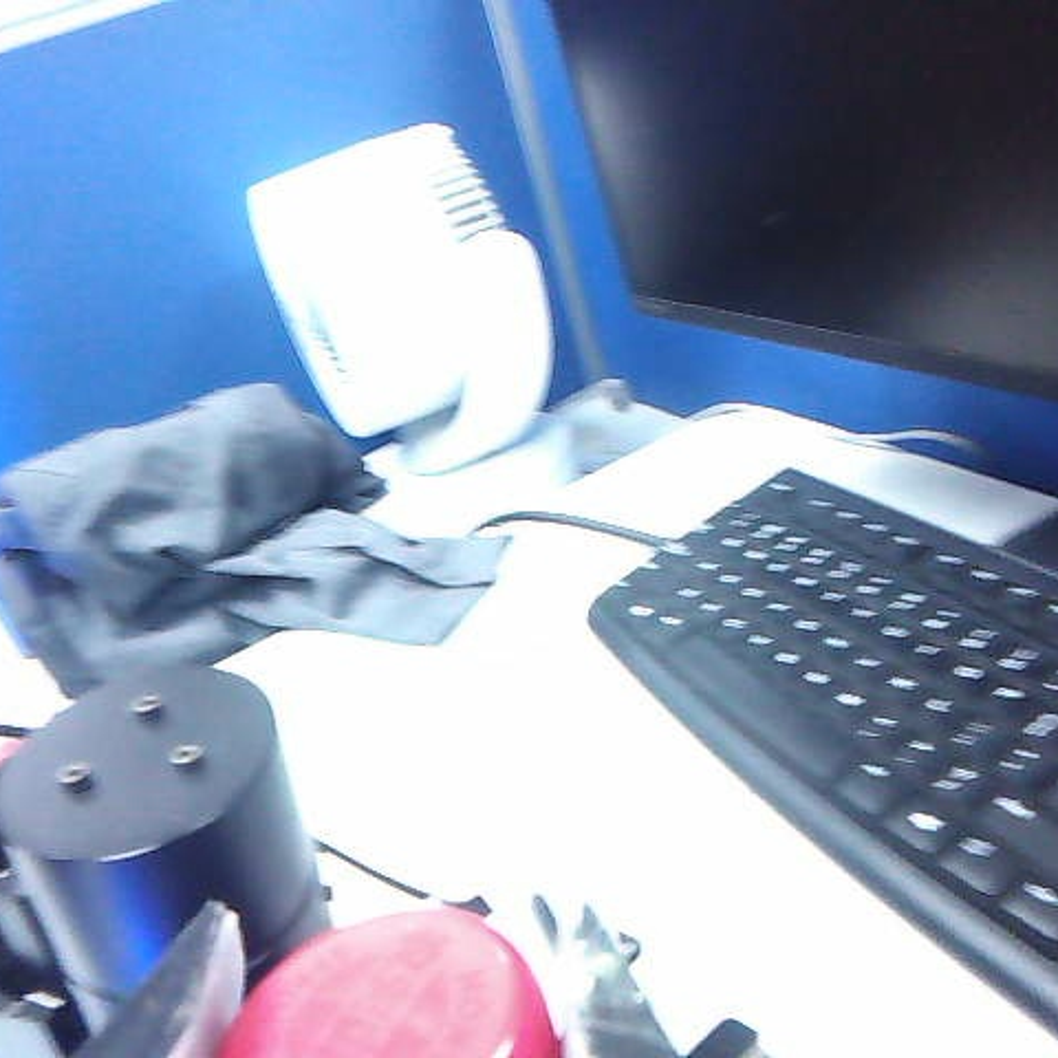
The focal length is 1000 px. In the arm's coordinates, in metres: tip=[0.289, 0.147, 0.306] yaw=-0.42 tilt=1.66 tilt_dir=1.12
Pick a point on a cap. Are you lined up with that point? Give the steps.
Cap: at (402, 999)
Where the gripper would land if lowered straight down: (397, 915)
Gap right in the image ≈ 0.002 m
Gap up in the image ≈ -0.010 m
Image right, in the arm's axes = (cos(yaw), sin(yaw)) = (cos(-0.42), sin(-0.42)) = (0.913, -0.408)
Image up, in the arm's axes = (-sin(yaw), cos(yaw)) = (0.408, 0.913)
Move = gap right * image right + gap up * image up = 0.002 * (0.913, -0.408) + (-0.010) * (0.408, 0.913) = (-0.002, -0.010) m
Goal = tip + move = (0.289, 0.147) + (-0.002, -0.010) = (0.287, 0.137) m
Length of the move = sqrt((-0.002)^2 + (-0.010)^2) = 0.010 m
Lined up (within 0.02 m)? 0.010 < 0.02, so yes
